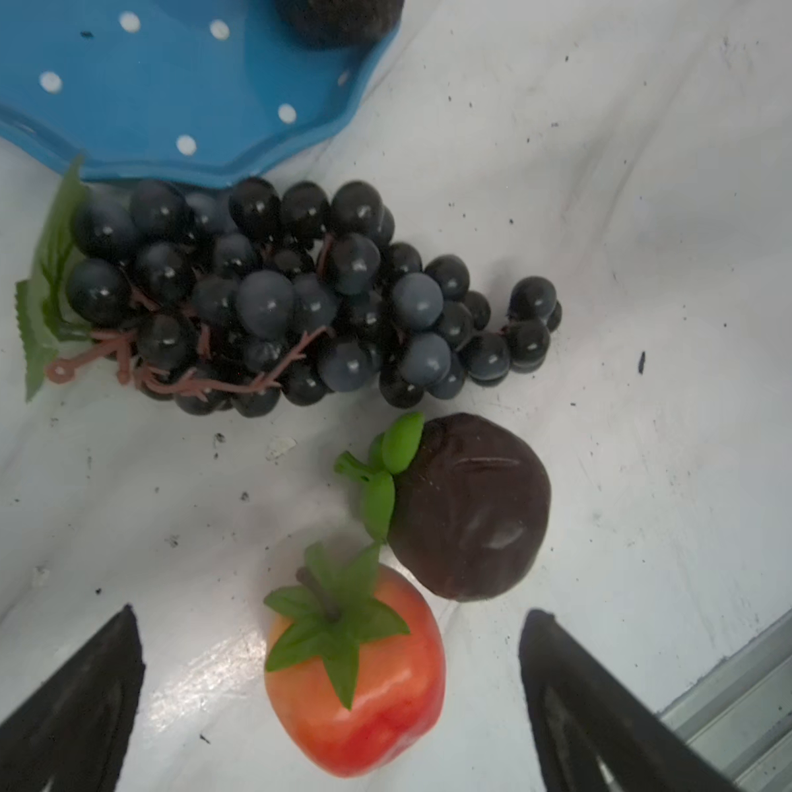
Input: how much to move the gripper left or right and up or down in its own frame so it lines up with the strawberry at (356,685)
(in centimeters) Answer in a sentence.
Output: The sideways and vertical offset from the gripper's axis to the strawberry at (356,685) is 0.7 centimeters to the right and 4.1 centimeters down.
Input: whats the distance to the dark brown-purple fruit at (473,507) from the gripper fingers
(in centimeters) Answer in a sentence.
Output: The straight-line distance between the gripper tips and the dark brown-purple fruit at (473,507) is 6.1 centimeters.
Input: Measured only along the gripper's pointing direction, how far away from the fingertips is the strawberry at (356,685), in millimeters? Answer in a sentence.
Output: Along the tool axis, the strawberry at (356,685) sits beyond the tool tip by 15 millimeters.
